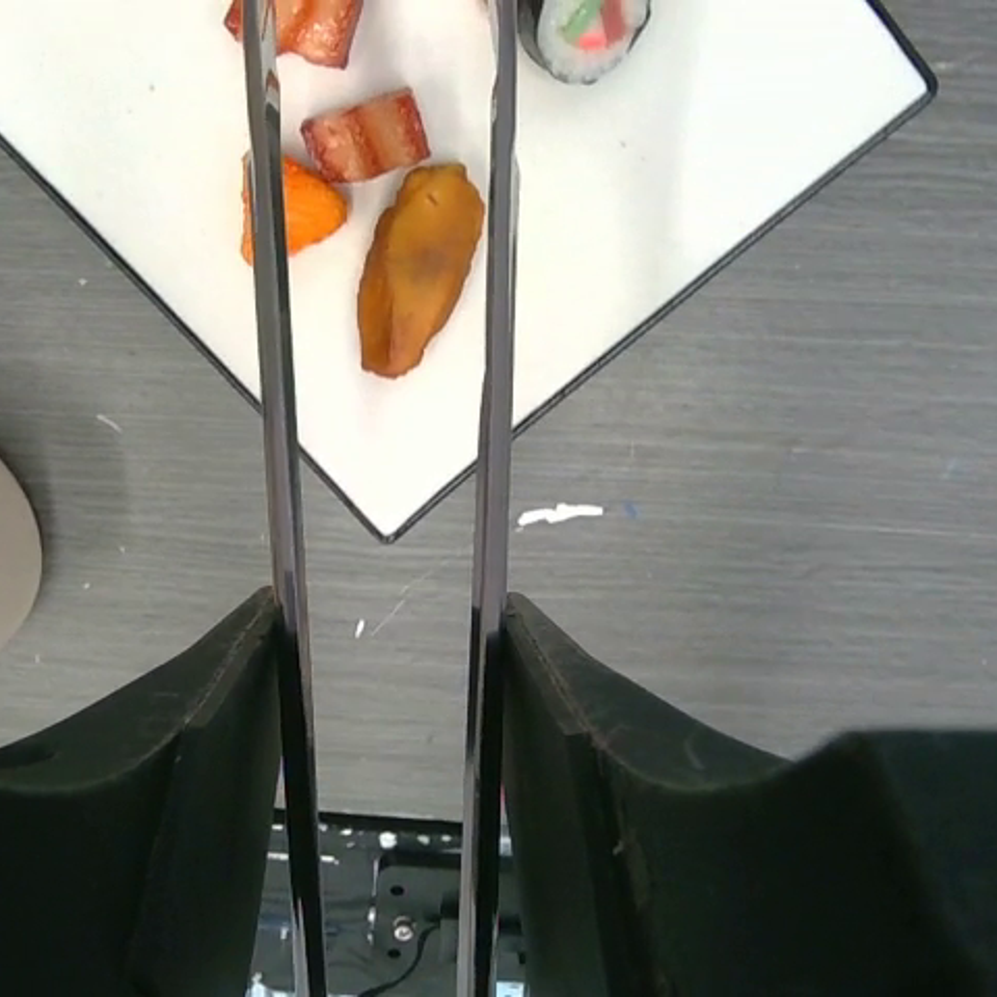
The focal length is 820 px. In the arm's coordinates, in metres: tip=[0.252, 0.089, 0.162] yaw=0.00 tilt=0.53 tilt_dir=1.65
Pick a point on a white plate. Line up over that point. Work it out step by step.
White plate: at (738, 104)
Going straight down, the gripper lands at: (414, 428)
Gap right in the image: about 0.096 m
Gap up in the image: about 0.099 m
Image right, in the arm's axes = (cos(yaw), sin(yaw)) = (cos(0.00), sin(0.00)) = (1.000, 0.000)
Image up, in the arm's axes = (-sin(yaw), cos(yaw)) = (0.000, 1.000)
Move = gap right * image right + gap up * image up = 0.096 * (1.000, 0.000) + 0.099 * (0.000, 1.000) = (0.096, 0.099) m
Target = tip + move = (0.252, 0.089) + (0.096, 0.099) = (0.348, 0.188) m
Length of the move = sqrt(0.096^2 + 0.099^2) = 0.138 m
Lined up already (within 0.02 m)? 0.138 >= 0.02, so no
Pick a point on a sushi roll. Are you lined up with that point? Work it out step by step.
Sushi roll: at (576, 40)
Going straight down, the gripper lands at: (414, 428)
Gap right in the image: about 0.045 m
Gap up in the image: about 0.114 m
Image right, in the arm's axes = (cos(yaw), sin(yaw)) = (cos(0.00), sin(0.00)) = (1.000, 0.000)
Image up, in the arm's axes = (-sin(yaw), cos(yaw)) = (0.000, 1.000)
Move = gap right * image right + gap up * image up = 0.045 * (1.000, 0.000) + 0.114 * (0.000, 1.000) = (0.045, 0.114) m
Target = tip + move = (0.252, 0.089) + (0.045, 0.114) = (0.297, 0.203) m
Length of the move = sqrt(0.045^2 + 0.114^2) = 0.123 m
Lined up (within 0.02 m)? 0.123 >= 0.02, so no
